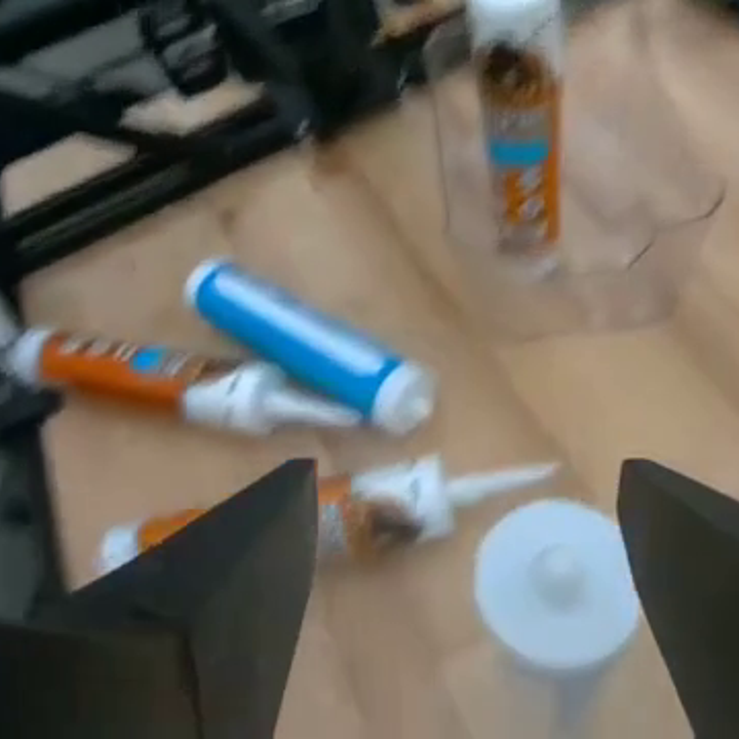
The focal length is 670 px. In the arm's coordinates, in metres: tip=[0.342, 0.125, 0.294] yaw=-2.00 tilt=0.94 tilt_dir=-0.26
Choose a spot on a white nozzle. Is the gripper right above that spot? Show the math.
White nozzle: pixel (469, 489)
Where the gripper would land: (518, 609)
Offset right in the image ≈ -0.037 m
Offset up in the image ≈ 0.114 m
Image right, in the arm's axes = (cos(yaw), sin(yaw)) = (cos(-2.00), sin(-2.00)) = (-0.416, -0.909)
Image up, in the arm's axes = (-sin(yaw), cos(yaw)) = (0.909, -0.416)
Move = offset right × image right + offset up × image up = -0.037 × (-0.416, -0.909) + 0.114 × (0.909, -0.416) = (0.119, -0.014) m
Goal = tip + move = (0.342, 0.125) + (0.119, -0.014) = (0.461, 0.111) m
Distance to move = √(0.119² + (-0.014)²) = 0.120 m
Lined up (within 0.02 m)? 0.120 ≥ 0.02, so no
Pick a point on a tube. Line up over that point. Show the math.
Tube: pixel (226, 393)
Where the gripper would land: (518, 609)
Offset right in the image ≈ -0.198 m
Offset up in the image ≈ 0.189 m
Image right, in the arm's axes = (cos(yaw), sin(yaw)) = (cos(-2.00), sin(-2.00)) = (-0.416, -0.909)
Image up, in the arm's axes = (-sin(yaw), cos(yaw)) = (0.909, -0.416)
Move = offset right × image right + offset up × image up = -0.198 × (-0.416, -0.909) + 0.189 × (0.909, -0.416) = (0.254, 0.101) m
Goal = tip + move = (0.342, 0.125) + (0.254, 0.101) = (0.596, 0.226) m
Distance to move = √(0.254² + 0.101²) = 0.273 m
Lined up already (within 0.02 m)? 0.273 ≥ 0.02, so no
